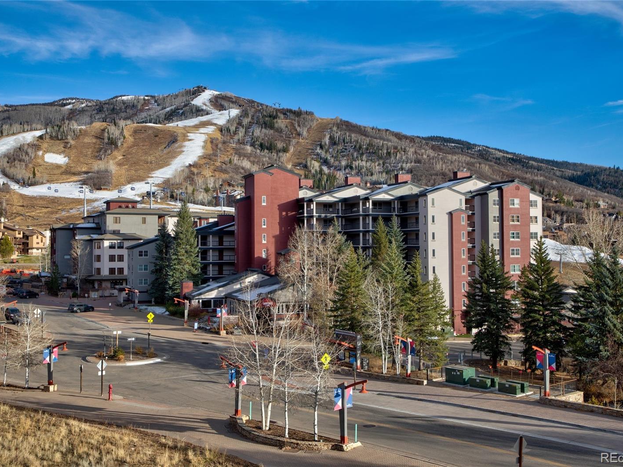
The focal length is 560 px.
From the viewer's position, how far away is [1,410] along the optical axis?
1015 inches

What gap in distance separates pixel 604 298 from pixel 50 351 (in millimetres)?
32517

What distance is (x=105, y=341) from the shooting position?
4658 centimetres

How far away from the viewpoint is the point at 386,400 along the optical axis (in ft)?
94.8

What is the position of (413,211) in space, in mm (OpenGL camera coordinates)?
(12499, 2730, -67627)

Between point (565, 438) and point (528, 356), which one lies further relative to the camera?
point (528, 356)

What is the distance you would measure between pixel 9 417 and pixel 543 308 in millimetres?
33793

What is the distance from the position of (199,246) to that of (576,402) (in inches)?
2236

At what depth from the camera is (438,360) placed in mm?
39614

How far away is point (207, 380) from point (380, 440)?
1528 centimetres

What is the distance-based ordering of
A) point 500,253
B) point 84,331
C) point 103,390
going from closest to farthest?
point 103,390, point 84,331, point 500,253

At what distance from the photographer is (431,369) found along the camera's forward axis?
3728 centimetres

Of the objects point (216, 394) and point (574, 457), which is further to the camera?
point (216, 394)

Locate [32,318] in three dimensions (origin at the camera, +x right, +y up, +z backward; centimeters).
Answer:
(-2042, -622, -4107)

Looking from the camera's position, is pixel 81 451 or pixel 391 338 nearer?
pixel 81 451

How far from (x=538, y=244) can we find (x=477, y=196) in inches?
990

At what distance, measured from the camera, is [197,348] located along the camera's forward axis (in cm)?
4527

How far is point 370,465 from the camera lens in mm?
18674

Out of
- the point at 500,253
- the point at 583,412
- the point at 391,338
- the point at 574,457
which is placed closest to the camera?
the point at 574,457

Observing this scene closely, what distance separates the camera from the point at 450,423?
24.2 metres

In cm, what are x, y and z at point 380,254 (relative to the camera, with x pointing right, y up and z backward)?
(752, -229, -6005)

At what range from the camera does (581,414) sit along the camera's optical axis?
25450 mm

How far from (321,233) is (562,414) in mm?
43251
